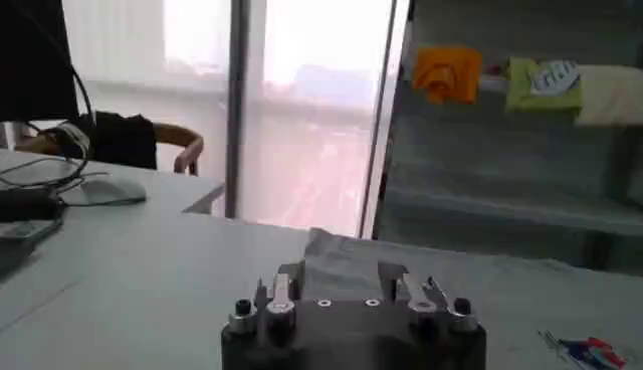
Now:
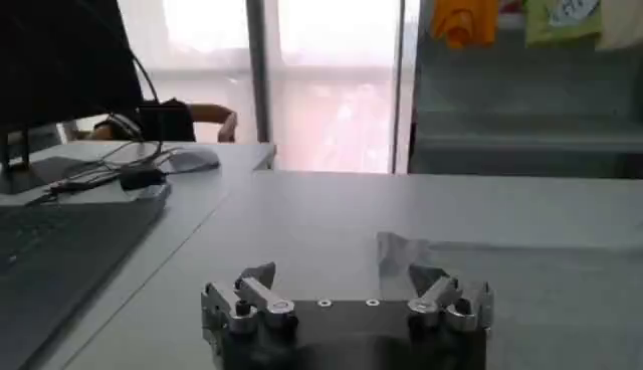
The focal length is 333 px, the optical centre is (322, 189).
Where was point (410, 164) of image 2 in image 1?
[377, 220]
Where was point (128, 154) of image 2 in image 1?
[36, 172]
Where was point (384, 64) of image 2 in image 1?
[365, 108]
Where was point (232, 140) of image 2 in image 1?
[192, 168]
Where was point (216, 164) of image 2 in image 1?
[141, 199]
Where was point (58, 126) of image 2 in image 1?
[7, 126]
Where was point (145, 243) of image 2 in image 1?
out of view
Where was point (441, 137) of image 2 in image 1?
[413, 192]
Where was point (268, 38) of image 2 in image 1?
[249, 68]
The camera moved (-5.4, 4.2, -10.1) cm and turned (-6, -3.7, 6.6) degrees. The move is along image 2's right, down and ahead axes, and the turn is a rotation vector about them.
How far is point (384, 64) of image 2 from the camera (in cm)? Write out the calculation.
In image 1: (365, 108)
Lens distortion: small
With the camera's turn undone = (365, 108) rotated by (6, 3.7, -6.6) degrees = (377, 63)
Shift in x = 377 - 384 = -7 px, too small to triangulate
Depth by eye ≈ 158.4 cm
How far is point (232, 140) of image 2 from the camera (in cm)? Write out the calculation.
In image 1: (192, 168)
Lens distortion: small
With the camera's turn undone = (192, 168) rotated by (6, 3.7, -6.6) degrees = (212, 147)
Shift in x = 212 - 232 = -20 px
Pixels from centre = 212 - 322 = -110 px
Depth = (focal length × move right - pixels from centre × move ahead) / shift = (333 × (-5.4) - (-110) × (-10.1)) / (-20) = (-1798.2 - 1111) / (-20) = -2909.2 / (-20) = 145.5 cm
